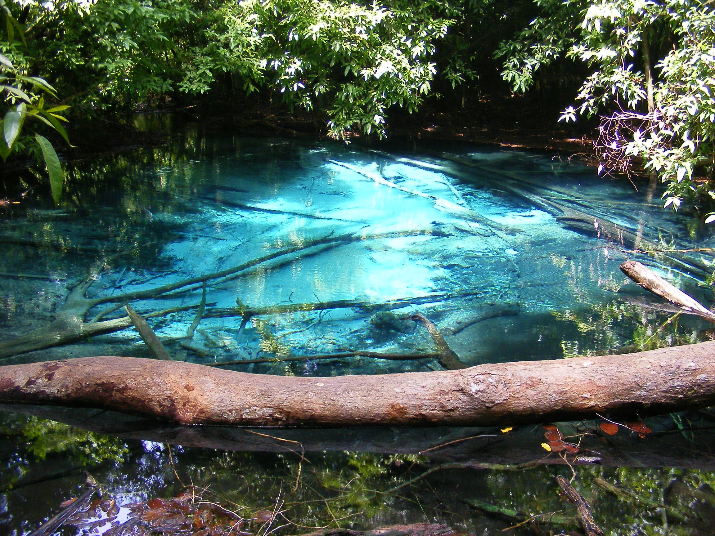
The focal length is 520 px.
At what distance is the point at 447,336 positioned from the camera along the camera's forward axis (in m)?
3.29

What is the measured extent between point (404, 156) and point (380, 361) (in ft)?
19.5

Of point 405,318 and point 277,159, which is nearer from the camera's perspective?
point 405,318

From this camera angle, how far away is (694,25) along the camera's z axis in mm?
4797

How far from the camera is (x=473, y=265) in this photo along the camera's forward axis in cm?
439

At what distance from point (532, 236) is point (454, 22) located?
465cm

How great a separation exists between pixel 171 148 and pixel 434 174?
4.53 m

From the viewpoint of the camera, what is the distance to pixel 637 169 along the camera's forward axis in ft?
24.7

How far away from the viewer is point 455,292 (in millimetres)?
3908

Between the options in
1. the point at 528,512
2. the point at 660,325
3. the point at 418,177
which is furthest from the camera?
the point at 418,177

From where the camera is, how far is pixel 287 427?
7.81 ft

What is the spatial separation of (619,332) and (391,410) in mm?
1896

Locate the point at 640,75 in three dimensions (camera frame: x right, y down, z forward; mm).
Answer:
(4073, -2774, 7516)

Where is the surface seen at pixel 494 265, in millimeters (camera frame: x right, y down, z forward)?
(1148, -17, 4367)

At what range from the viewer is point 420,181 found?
277 inches

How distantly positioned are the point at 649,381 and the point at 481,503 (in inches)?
37.5

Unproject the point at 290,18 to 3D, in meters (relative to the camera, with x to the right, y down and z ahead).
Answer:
(-0.90, -3.35, 7.01)

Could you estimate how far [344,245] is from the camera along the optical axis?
4.85 metres

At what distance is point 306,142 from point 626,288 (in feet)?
22.0

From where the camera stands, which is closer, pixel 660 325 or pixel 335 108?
pixel 660 325

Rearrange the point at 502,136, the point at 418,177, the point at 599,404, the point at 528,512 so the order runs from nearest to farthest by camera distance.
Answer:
the point at 528,512, the point at 599,404, the point at 418,177, the point at 502,136

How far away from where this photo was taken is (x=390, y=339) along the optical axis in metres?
3.28

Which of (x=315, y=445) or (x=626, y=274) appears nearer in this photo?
(x=315, y=445)
